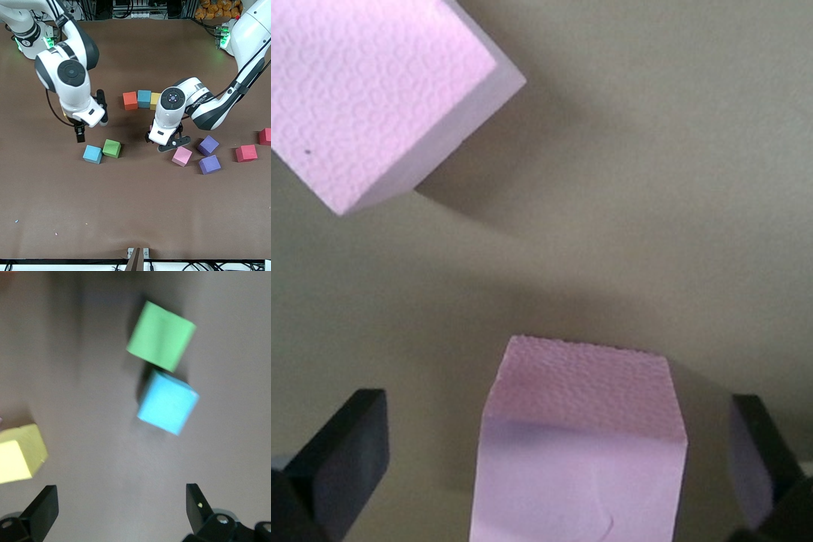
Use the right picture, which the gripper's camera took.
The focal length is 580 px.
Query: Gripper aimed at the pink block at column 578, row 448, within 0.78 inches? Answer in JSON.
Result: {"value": true}
